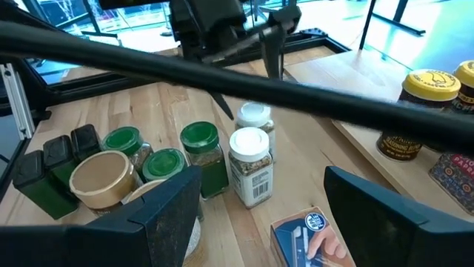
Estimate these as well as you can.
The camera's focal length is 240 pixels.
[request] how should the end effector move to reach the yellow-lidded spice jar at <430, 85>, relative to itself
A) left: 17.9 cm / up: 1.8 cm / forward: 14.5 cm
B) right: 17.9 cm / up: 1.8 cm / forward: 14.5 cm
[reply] B)
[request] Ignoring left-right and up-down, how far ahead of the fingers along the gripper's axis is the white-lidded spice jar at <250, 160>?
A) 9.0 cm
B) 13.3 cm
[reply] B)
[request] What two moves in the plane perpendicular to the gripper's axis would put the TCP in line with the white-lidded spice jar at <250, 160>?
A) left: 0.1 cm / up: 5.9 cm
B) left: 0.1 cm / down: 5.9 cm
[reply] B)
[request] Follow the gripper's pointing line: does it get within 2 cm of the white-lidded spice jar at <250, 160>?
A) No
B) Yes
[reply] A)
